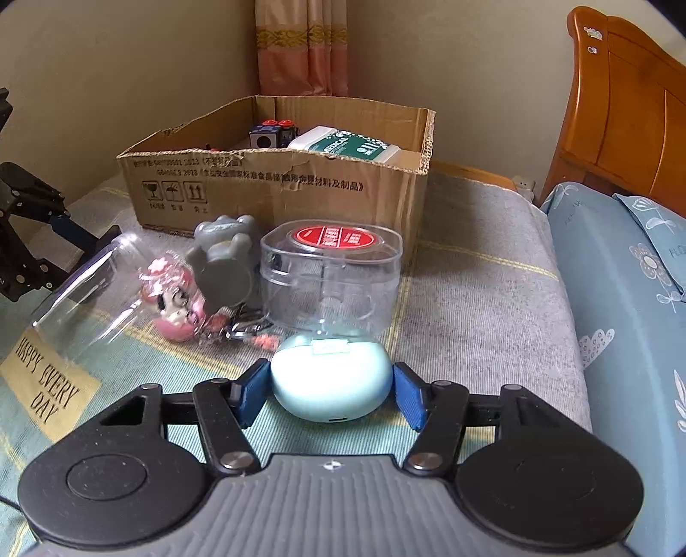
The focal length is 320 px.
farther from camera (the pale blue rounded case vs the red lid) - The red lid
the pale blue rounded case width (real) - 2 inches
